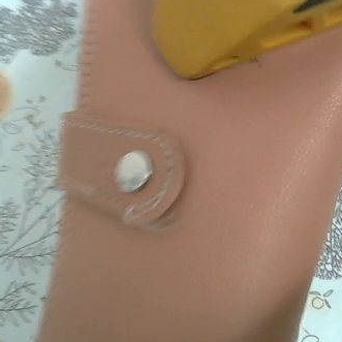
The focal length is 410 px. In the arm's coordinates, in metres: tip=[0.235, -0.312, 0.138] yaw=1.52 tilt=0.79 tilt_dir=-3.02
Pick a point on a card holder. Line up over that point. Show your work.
Card holder: at (220, 199)
Where the gripper would land: (162, 287)
Error right in the image ~ 0.014 m
Error up in the image ~ 0.019 m
Image right, in the arm's axes = (cos(yaw), sin(yaw)) = (cos(1.52), sin(1.52)) = (0.051, 0.999)
Image up, in the arm's axes = (-sin(yaw), cos(yaw)) = (-0.999, 0.051)
Move = error right * image right + error up * image up = 0.014 * (0.051, 0.999) + 0.019 * (-0.999, 0.051) = (-0.018, 0.015) m
Target = tip + move = (0.235, -0.312) + (-0.018, 0.015) = (0.217, -0.297) m
Distance to move = sqrt((-0.018)**2 + 0.015**2) = 0.023 m
Lined up already (within 0.02 m)? 0.023 >= 0.02, so no
